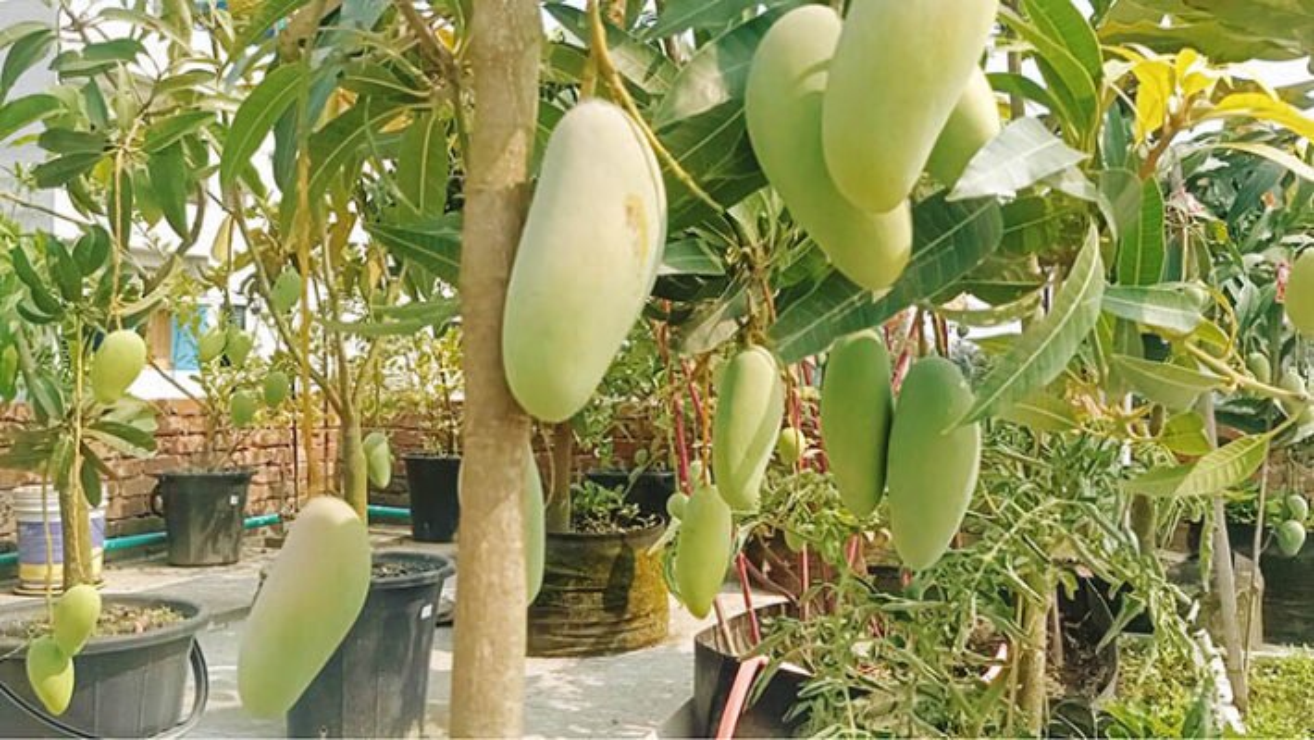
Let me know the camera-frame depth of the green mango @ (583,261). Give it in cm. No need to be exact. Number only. 103
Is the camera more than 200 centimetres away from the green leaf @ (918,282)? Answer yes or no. No
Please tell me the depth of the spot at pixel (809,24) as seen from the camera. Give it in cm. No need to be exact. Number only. 108
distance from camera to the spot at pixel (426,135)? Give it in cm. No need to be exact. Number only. 136
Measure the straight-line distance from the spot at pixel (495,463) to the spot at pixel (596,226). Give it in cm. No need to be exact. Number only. 15
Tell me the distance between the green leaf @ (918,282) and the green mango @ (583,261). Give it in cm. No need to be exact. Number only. 22
